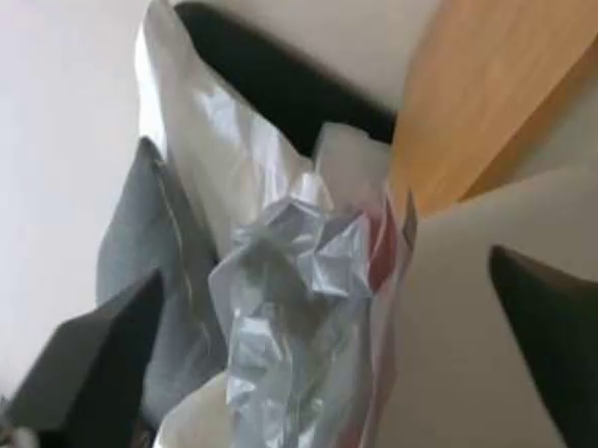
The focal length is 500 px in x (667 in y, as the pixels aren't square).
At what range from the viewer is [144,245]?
2.397 ft

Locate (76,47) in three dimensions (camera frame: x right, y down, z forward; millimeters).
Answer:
(-427, -255, 942)

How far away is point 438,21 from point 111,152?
0.766 m

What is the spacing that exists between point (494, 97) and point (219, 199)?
47.1 cm

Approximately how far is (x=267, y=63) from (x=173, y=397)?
0.422 m

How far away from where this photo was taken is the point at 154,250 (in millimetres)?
724

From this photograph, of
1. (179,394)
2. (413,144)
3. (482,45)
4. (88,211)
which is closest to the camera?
(482,45)

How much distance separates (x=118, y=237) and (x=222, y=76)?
0.258 metres

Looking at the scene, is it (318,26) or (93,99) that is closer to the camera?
(318,26)

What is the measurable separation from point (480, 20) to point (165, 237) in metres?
0.471

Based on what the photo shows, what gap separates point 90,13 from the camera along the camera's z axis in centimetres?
88.6

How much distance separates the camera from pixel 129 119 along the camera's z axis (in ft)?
3.363

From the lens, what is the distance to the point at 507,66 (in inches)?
15.80

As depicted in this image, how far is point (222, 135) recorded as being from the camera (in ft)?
2.558

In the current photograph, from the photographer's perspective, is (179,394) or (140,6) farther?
(140,6)

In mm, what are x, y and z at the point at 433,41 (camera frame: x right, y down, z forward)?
(180, -184, 667)

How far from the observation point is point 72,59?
0.968 meters

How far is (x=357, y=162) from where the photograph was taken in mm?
791

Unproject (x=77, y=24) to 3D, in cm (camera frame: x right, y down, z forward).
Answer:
(-41.0, -27.7, 91.0)

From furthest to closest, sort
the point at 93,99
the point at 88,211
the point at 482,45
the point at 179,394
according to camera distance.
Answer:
the point at 88,211 → the point at 93,99 → the point at 179,394 → the point at 482,45

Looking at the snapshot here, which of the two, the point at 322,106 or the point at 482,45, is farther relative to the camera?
the point at 322,106

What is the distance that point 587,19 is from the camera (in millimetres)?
305

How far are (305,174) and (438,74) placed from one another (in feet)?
0.792
